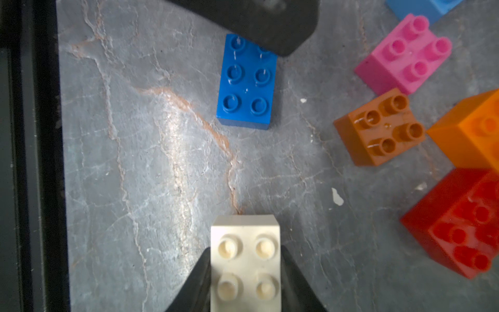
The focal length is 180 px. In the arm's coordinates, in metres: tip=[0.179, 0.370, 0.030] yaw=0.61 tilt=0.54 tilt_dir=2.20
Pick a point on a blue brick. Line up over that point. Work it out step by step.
Blue brick: at (250, 63)
Going straight down, the gripper lands at: (245, 255)
Error right in the image: about 0.002 m
Error up in the image: about 0.101 m
Image right, in the arm's axes = (cos(yaw), sin(yaw)) = (cos(0.61), sin(0.61)) = (0.820, 0.573)
Image up, in the arm's axes = (-sin(yaw), cos(yaw)) = (-0.573, 0.820)
Move = error right * image right + error up * image up = 0.002 * (0.820, 0.573) + 0.101 * (-0.573, 0.820) = (-0.056, 0.084) m
New position = tip + move = (0.179, 0.370) + (-0.056, 0.084) = (0.123, 0.454) m
Distance to move = sqrt((-0.056)^2 + 0.084^2) = 0.101 m
Already lined up (within 0.02 m)? 0.101 >= 0.02, so no
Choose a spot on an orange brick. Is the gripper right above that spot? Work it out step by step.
Orange brick: at (380, 130)
Going straight down, the gripper lands at: (245, 255)
Error right in the image: about 0.074 m
Error up in the image: about 0.064 m
Image right, in the arm's axes = (cos(yaw), sin(yaw)) = (cos(0.61), sin(0.61)) = (0.820, 0.573)
Image up, in the arm's axes = (-sin(yaw), cos(yaw)) = (-0.573, 0.820)
Move = error right * image right + error up * image up = 0.074 * (0.820, 0.573) + 0.064 * (-0.573, 0.820) = (0.024, 0.095) m
New position = tip + move = (0.179, 0.370) + (0.024, 0.095) = (0.203, 0.465) m
Distance to move = sqrt(0.024^2 + 0.095^2) = 0.098 m
Lined up (within 0.02 m)? 0.098 >= 0.02, so no
